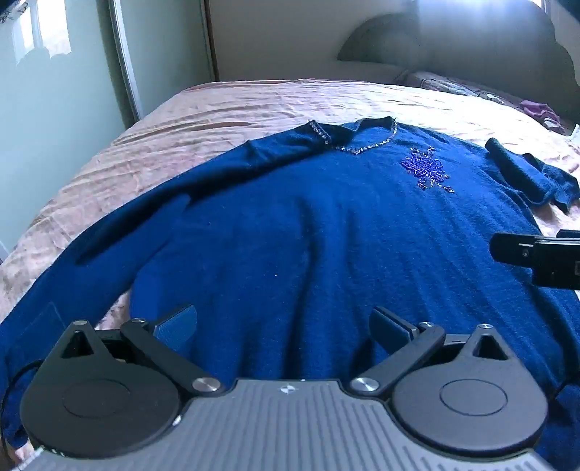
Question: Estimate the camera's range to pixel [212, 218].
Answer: approximately 237 millimetres

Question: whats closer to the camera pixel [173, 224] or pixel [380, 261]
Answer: pixel [380, 261]

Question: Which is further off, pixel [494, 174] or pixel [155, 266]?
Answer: pixel [494, 174]

